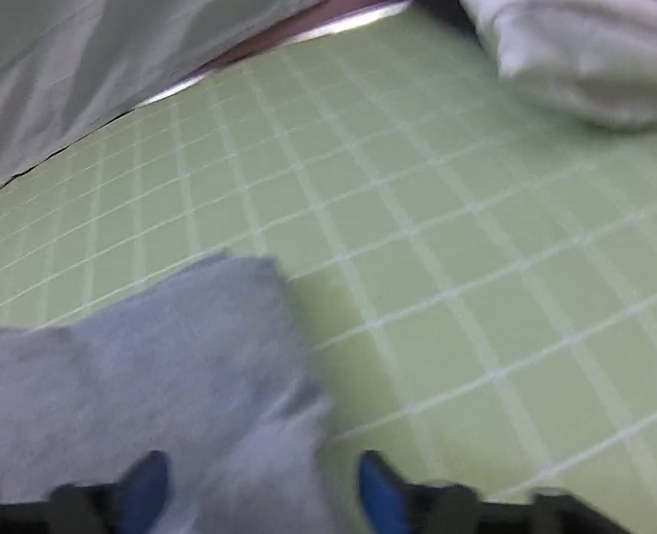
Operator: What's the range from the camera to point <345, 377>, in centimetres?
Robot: 21.0
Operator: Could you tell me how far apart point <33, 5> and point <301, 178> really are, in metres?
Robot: 0.333
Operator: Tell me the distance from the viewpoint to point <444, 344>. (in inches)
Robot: 8.2
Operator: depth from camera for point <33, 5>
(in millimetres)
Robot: 384
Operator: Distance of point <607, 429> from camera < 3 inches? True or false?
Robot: false
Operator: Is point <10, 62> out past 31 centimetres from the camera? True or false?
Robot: true
